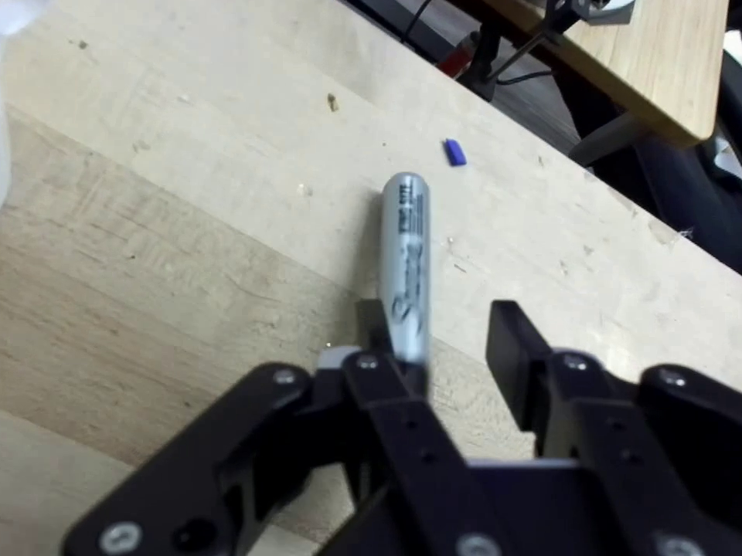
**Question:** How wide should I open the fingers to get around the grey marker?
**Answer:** 1.9 cm

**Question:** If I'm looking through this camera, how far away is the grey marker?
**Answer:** 22.9 cm

